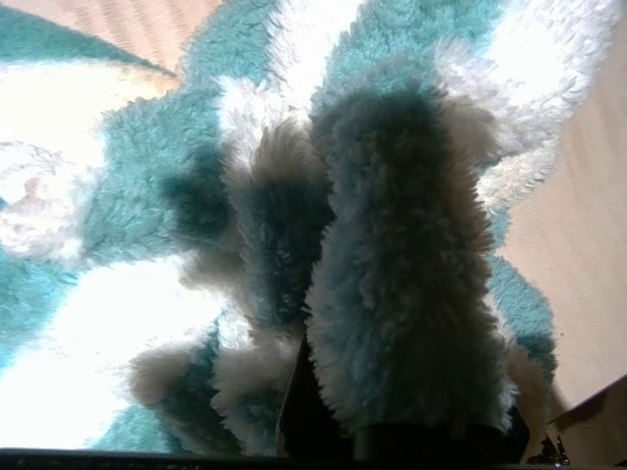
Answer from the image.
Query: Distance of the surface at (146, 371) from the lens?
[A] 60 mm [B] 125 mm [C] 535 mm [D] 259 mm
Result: [B] 125 mm
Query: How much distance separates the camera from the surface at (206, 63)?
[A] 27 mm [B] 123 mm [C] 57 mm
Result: [B] 123 mm
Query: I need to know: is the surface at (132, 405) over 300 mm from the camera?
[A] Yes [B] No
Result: [B] No
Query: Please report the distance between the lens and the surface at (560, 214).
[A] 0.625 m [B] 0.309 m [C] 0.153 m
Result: [C] 0.153 m
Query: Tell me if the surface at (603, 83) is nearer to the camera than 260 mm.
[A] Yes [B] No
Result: [A] Yes
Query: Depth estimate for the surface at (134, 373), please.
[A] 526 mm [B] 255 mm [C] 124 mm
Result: [C] 124 mm
